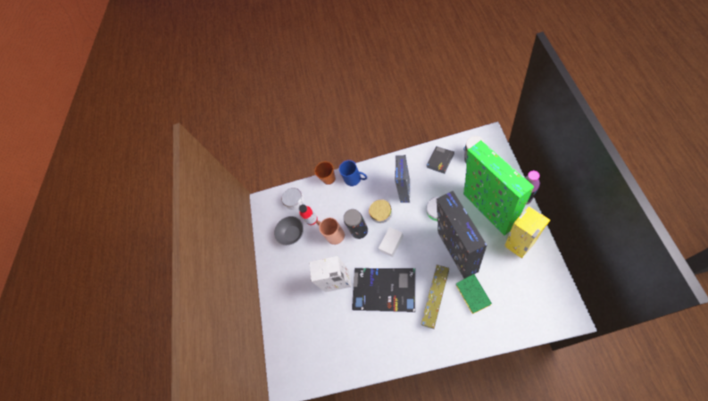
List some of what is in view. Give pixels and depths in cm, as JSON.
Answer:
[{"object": "sponge", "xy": [473, 294], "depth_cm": 125.9}, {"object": "box", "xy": [495, 187], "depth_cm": 115.9}, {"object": "bowl", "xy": [288, 230], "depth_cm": 151.4}]

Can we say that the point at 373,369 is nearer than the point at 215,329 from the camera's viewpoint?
No

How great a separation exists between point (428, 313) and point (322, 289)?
359 mm

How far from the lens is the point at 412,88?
2.757 m

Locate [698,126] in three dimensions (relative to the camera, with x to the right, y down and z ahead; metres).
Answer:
(1.947, -0.419, 2.232)

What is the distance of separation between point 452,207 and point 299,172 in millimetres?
1684

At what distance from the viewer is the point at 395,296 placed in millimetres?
1321

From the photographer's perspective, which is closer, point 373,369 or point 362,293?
point 373,369

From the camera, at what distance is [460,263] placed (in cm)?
123.9

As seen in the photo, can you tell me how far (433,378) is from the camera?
197.7 cm

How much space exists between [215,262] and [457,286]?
76.2cm

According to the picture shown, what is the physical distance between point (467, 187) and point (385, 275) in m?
0.413

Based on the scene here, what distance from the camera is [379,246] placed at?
1.378m

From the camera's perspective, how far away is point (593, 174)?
108.2 cm

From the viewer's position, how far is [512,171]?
3.612ft

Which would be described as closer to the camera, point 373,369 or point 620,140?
point 373,369

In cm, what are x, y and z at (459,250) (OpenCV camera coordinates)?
(30.9, 14.7, 115.9)

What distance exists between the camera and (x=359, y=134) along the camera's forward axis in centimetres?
268.8
